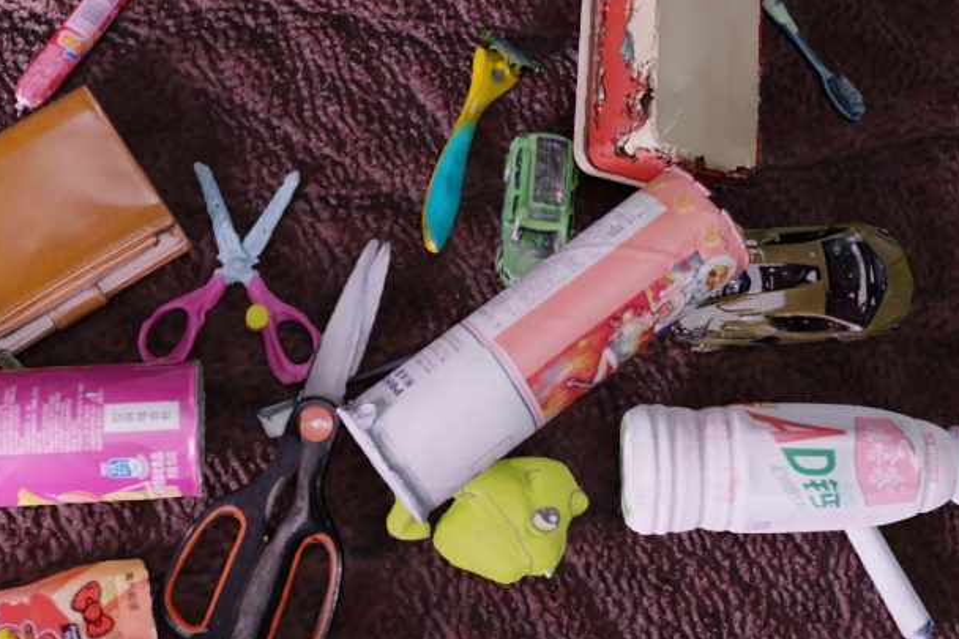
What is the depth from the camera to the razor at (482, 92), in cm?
80.4
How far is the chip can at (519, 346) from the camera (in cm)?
73.5
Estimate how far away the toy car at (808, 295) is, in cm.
81.6
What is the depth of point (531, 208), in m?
0.783
